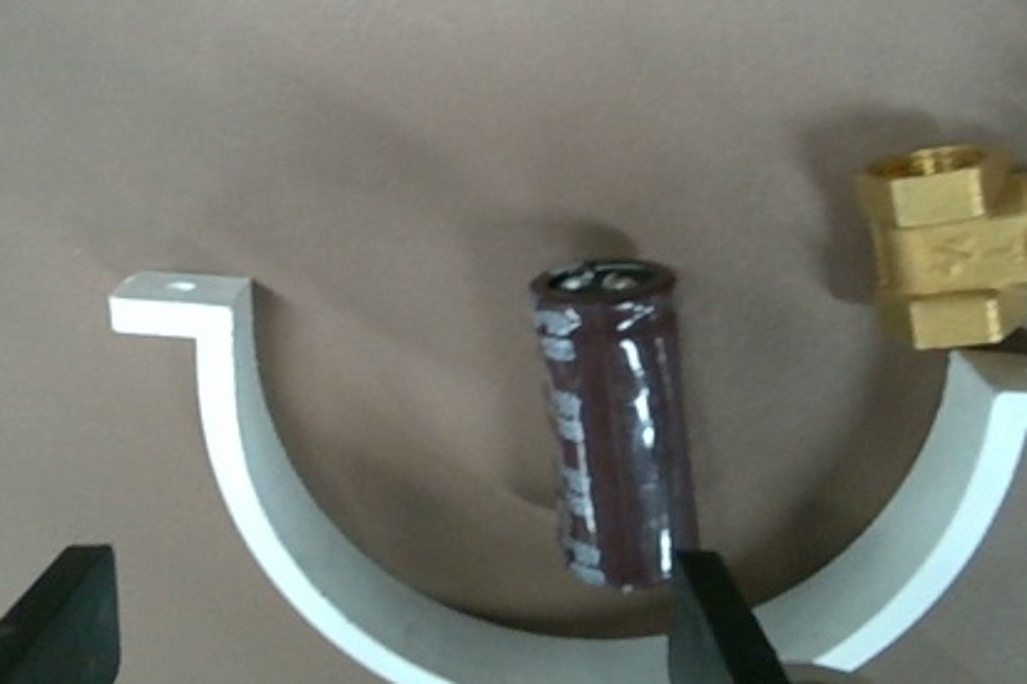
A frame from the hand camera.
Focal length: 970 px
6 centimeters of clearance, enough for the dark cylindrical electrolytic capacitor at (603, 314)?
yes

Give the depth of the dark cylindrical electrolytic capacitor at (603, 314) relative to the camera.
approximately 18.2 centimeters

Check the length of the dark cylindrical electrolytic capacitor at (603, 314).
approximately 6.5 centimeters

